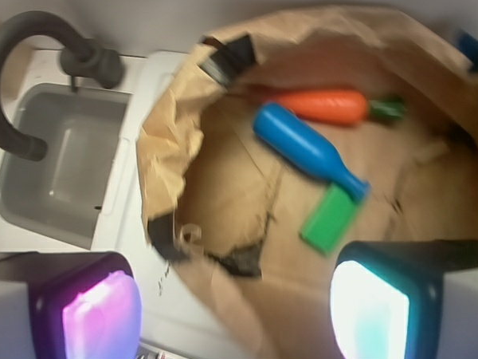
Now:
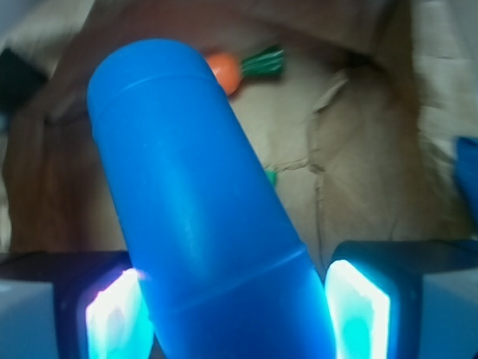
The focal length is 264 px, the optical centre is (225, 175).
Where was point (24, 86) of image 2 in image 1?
[242, 64]
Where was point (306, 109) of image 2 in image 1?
[403, 157]
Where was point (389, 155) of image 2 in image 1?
[456, 219]
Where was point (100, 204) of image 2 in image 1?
[218, 165]
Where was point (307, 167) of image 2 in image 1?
[390, 203]
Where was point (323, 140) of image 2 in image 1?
[410, 186]
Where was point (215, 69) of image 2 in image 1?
[350, 102]
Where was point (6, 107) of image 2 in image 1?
[229, 72]
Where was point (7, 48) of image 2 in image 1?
[248, 34]
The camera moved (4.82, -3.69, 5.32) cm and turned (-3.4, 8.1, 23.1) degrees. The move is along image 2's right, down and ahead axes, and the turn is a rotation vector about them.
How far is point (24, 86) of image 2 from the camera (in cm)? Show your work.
In image 1: (242, 64)
Lens distortion: too large to triangulate
Depth by eye ≈ 11.4 cm
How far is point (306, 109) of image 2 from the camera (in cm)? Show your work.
In image 1: (403, 157)
Lens distortion: too large to triangulate
Depth by eye ≈ 19.9 cm
